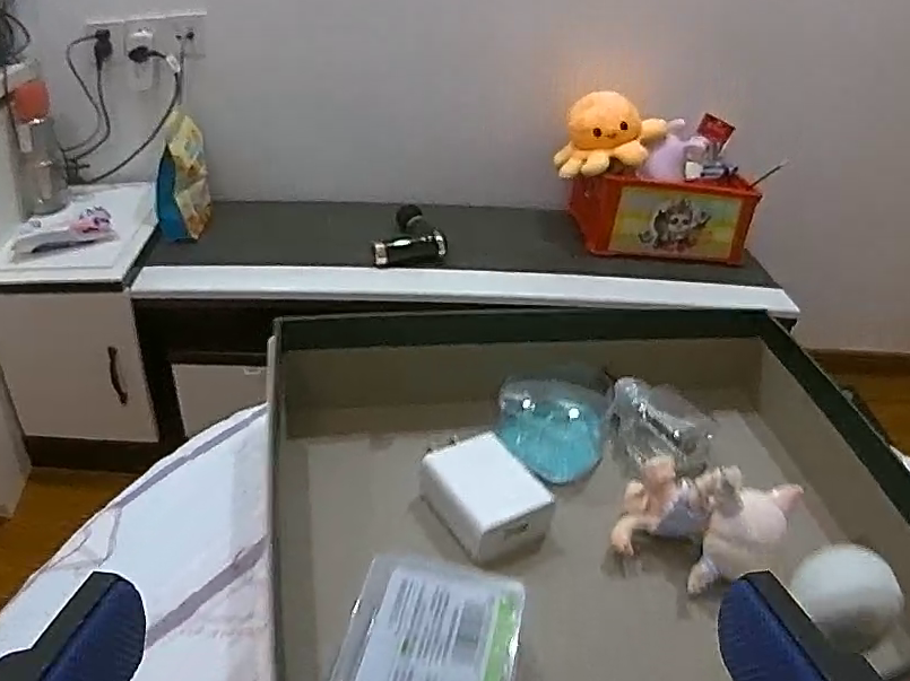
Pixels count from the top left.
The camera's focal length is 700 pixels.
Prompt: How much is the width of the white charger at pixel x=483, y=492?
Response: A gripper closing on the white charger at pixel x=483, y=492 needs an opening of about 2.2 in.

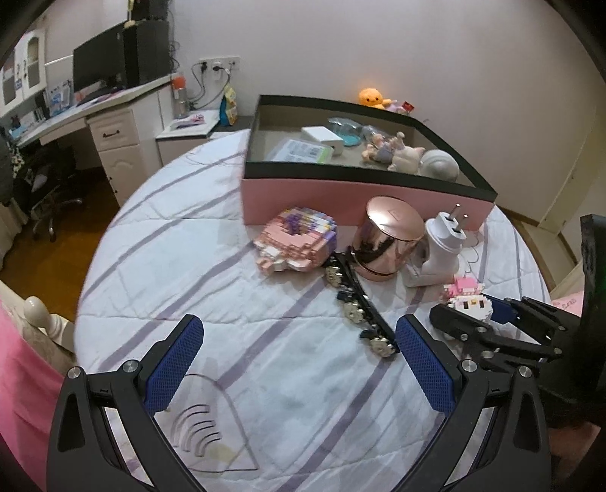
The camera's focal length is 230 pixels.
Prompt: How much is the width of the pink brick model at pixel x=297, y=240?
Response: A gripper closing on the pink brick model at pixel x=297, y=240 needs an opening of about 2.4 in.

